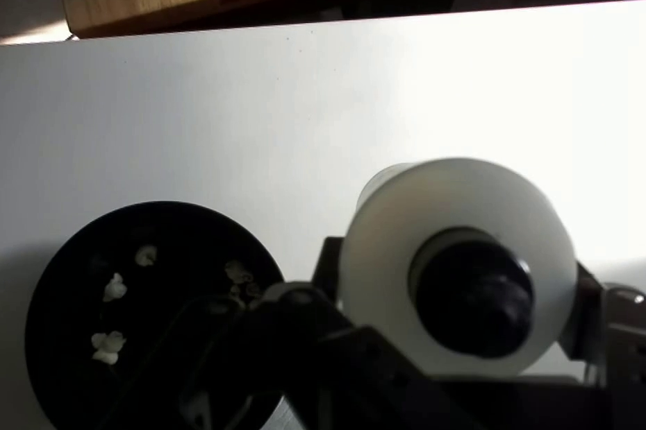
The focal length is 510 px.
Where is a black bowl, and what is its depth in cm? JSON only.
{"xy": [195, 236], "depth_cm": 38.1}
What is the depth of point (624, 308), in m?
0.119
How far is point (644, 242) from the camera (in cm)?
39.5
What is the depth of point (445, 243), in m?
0.123
